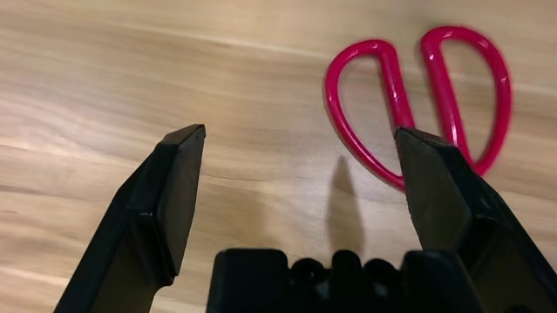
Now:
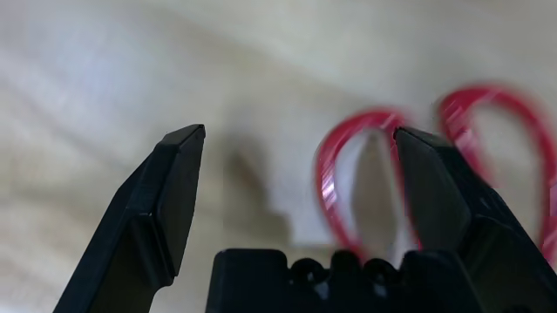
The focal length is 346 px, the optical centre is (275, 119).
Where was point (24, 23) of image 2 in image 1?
[33, 66]
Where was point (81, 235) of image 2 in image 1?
hidden
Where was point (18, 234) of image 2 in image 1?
[75, 223]
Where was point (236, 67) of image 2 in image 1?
[208, 56]
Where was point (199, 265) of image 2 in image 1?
[219, 207]
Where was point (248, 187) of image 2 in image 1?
[241, 142]
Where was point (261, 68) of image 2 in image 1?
[227, 52]
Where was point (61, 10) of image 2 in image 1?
[59, 48]
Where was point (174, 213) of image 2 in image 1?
on the gripper
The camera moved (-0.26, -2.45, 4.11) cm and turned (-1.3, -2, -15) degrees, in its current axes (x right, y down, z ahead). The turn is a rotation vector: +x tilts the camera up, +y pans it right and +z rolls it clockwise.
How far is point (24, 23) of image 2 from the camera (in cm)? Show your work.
Match in image 1: (33, 66)
Lens distortion: small
With the camera's turn undone = (33, 66) rotated by (1.3, 2, 15) degrees = (72, 1)
Shift in x = 72 − 24 = 48 px
Pixels from centre = 72 − 275 = -203 px
Depth = (focal length × move right − pixels from centre × move ahead) / shift = (346 × (-0.26) − (-203) × 4.11) / 48 = (-89.96 − (-834.33)) / 48 = 744.37 / 48 = 15.5 cm
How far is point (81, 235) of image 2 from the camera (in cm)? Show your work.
Match in image 1: hidden, so can't triangulate
Depth ≈ 13.6 cm
